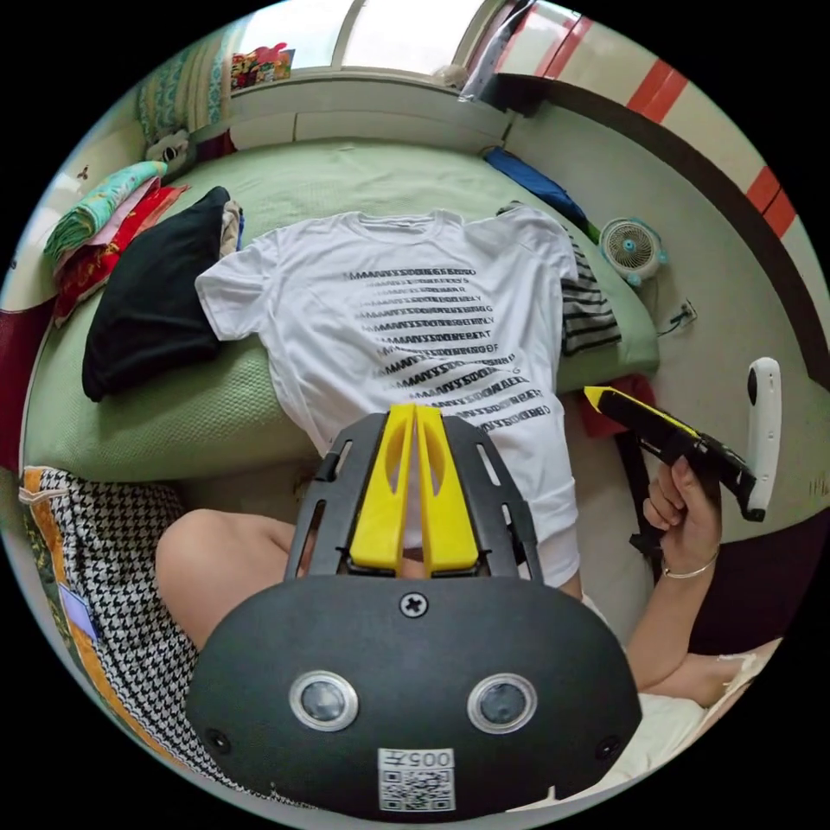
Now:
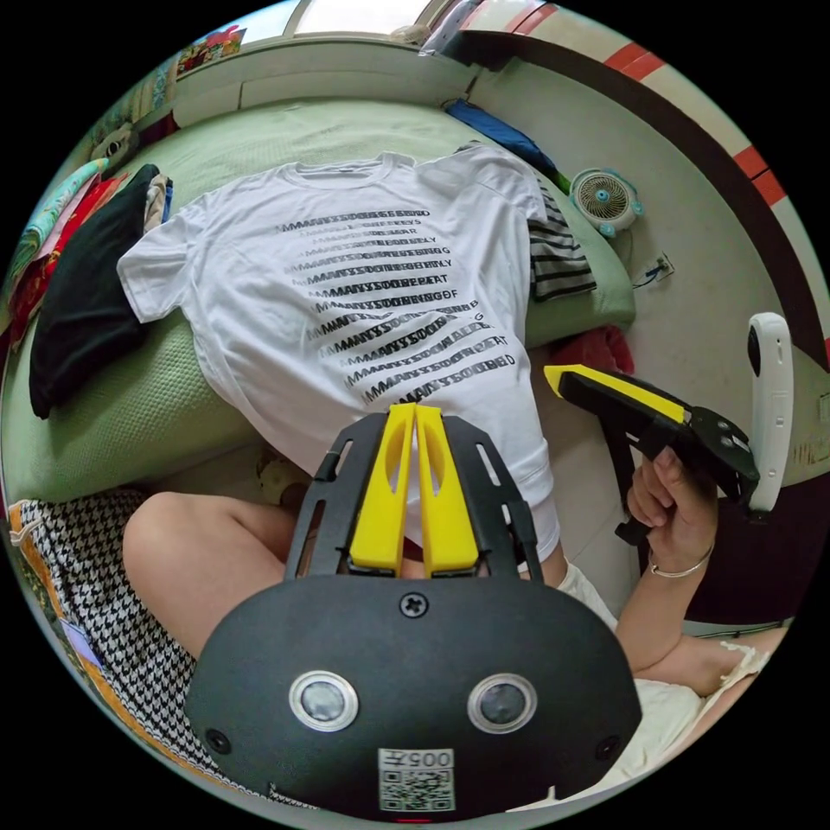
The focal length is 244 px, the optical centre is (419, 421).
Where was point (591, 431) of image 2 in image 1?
[617, 479]
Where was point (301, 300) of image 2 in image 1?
[368, 345]
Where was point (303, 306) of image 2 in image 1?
[369, 350]
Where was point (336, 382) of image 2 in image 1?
hidden
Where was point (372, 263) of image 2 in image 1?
[428, 317]
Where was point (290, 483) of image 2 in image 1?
hidden
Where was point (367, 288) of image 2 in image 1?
[424, 339]
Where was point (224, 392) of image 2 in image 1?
[295, 414]
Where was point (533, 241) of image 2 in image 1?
[565, 300]
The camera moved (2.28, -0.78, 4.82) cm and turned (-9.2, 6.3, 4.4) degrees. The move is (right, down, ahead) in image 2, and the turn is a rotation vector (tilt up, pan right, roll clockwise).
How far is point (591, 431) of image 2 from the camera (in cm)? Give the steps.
Same point in image 1: (617, 479)
Lens distortion: too large to triangulate
Depth ≈ 100.1 cm
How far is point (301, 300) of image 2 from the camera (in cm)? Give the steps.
Same point in image 1: (368, 345)
Lens distortion: too large to triangulate
Depth ≈ 23.6 cm
